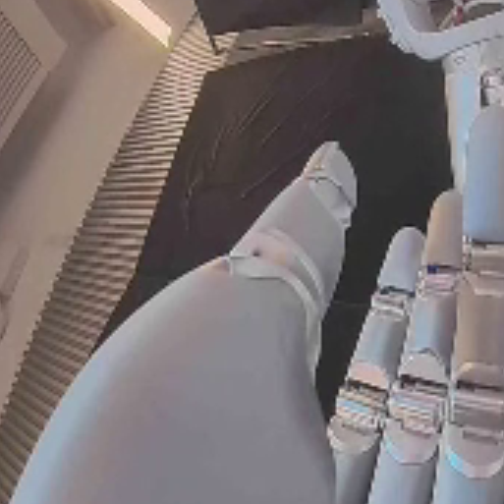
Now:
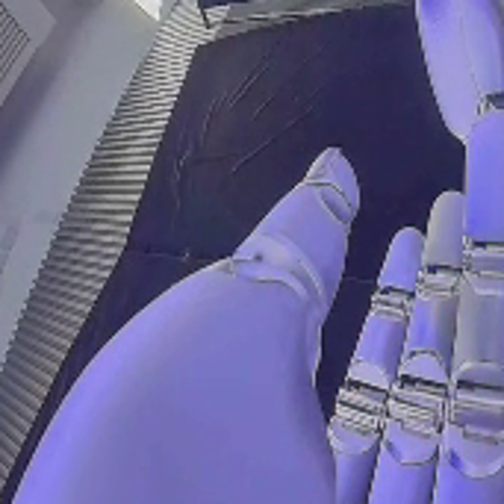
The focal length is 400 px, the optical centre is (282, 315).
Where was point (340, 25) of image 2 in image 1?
[347, 52]
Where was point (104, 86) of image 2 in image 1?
[114, 112]
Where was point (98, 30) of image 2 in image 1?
[109, 56]
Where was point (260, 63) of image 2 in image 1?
[268, 90]
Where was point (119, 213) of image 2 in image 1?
[129, 237]
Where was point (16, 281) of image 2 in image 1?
[27, 302]
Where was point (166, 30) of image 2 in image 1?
[175, 57]
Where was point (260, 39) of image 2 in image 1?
[268, 66]
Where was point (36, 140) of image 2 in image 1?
[47, 163]
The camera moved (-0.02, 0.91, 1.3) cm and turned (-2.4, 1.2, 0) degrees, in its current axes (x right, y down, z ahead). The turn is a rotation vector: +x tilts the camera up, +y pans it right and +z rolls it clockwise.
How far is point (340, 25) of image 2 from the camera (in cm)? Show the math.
Same point in image 1: (347, 52)
Lens distortion: too large to triangulate
Depth by eye ≈ 112.2 cm
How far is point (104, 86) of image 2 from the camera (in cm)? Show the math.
Same point in image 1: (114, 112)
Lens distortion: too large to triangulate
Depth by eye ≈ 165.6 cm
